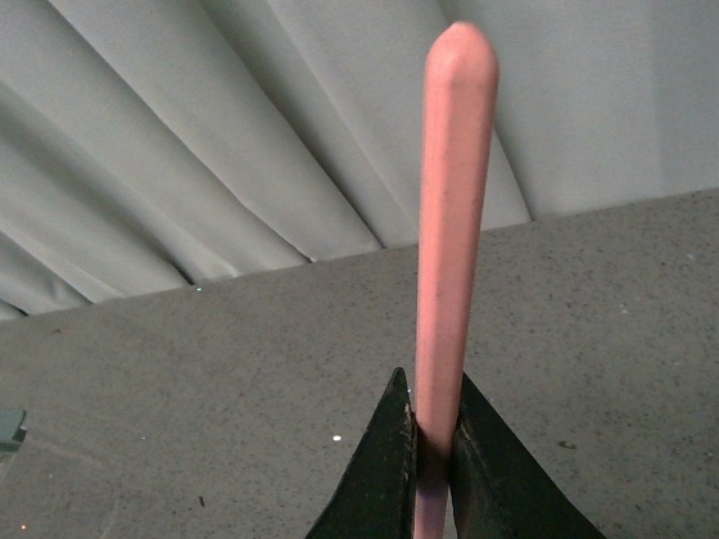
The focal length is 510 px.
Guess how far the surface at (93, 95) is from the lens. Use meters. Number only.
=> 0.388
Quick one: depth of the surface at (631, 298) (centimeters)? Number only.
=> 34.0
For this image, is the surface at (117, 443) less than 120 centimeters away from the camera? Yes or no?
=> yes
